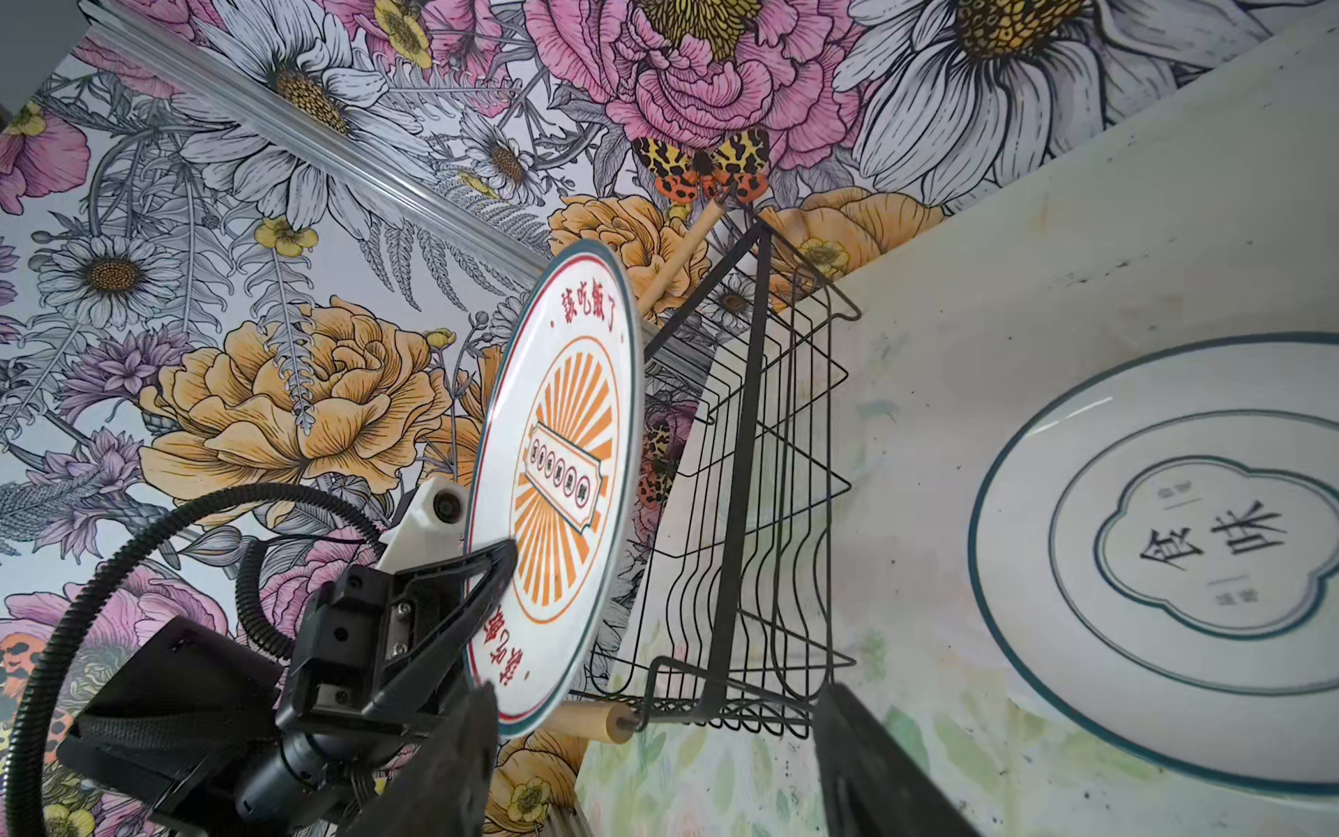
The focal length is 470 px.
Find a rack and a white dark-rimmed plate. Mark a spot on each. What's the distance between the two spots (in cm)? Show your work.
Rack: pixel (722, 655), depth ≈ 26.8 cm
White dark-rimmed plate: pixel (1155, 536), depth ≈ 22.4 cm
Offset across the image ≈ 21.3 cm
Depth offset = 26.8 − 22.4 = 4.4 cm
Straight-line distance = √(offset across the image² + depth offset²) = √(21.3² + 4.4²) = 21.7 cm
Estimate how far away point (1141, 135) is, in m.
0.326
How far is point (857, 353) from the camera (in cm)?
50.1
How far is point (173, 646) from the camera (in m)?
0.227
